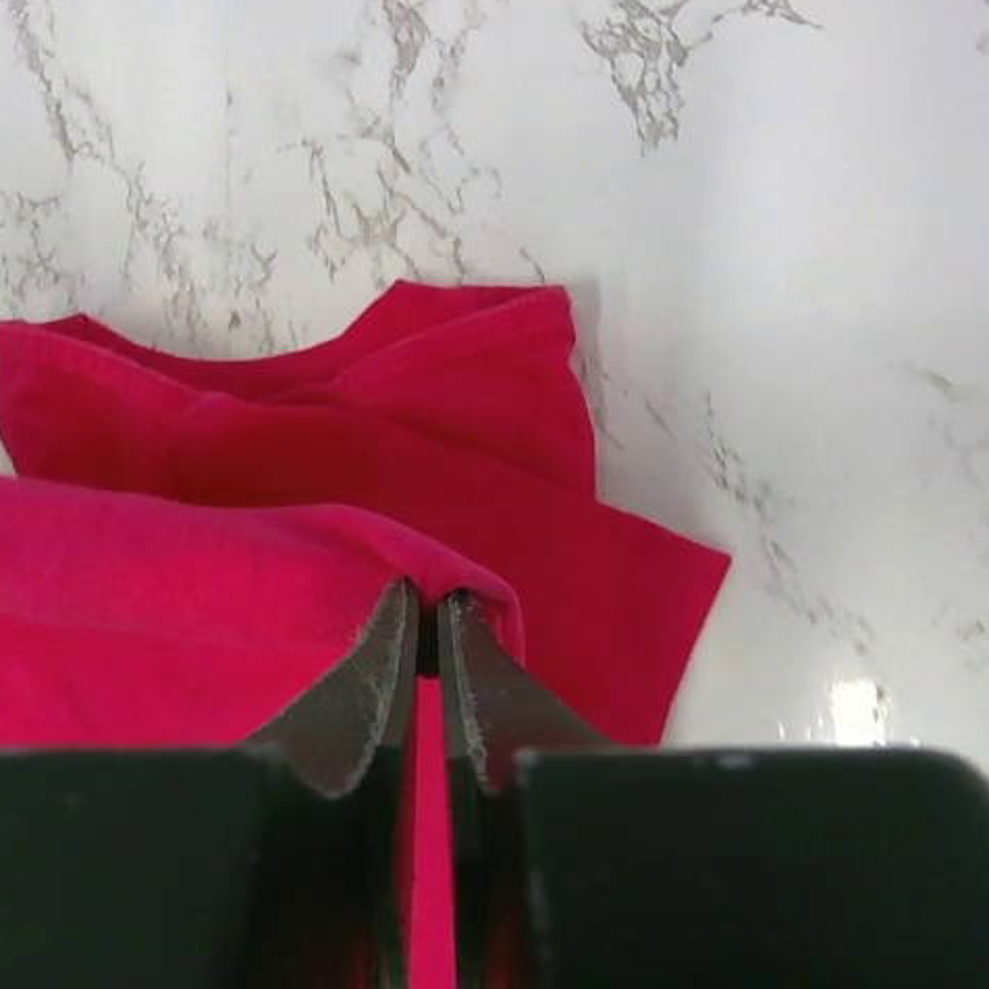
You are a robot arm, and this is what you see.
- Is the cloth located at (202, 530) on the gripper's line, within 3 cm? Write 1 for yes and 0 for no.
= 0
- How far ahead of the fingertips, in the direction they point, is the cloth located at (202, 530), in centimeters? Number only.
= 2.5
